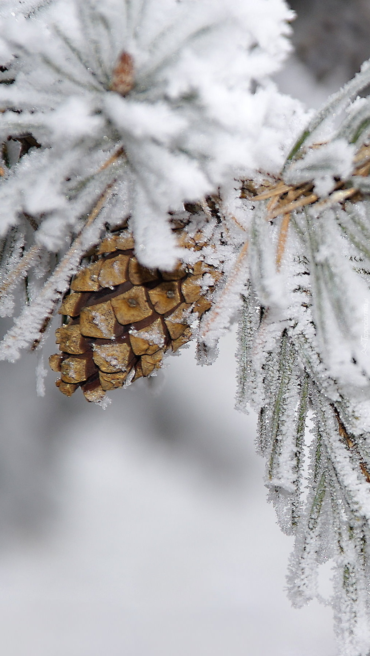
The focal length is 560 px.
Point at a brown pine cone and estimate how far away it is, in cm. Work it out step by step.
Position in the image: (126, 316)
Opposite edges: (57, 383), (199, 246)
Span in the image = √((199 - 57)² + (383 - 246)²) = 197 px
Actual span ≈ 4.9 cm
Depth = focal length × actual span / span in the image = 560 × 4.9 / 197 = 13.9 cm
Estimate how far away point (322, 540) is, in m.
0.151
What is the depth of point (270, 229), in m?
0.136
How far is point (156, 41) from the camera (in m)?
0.114
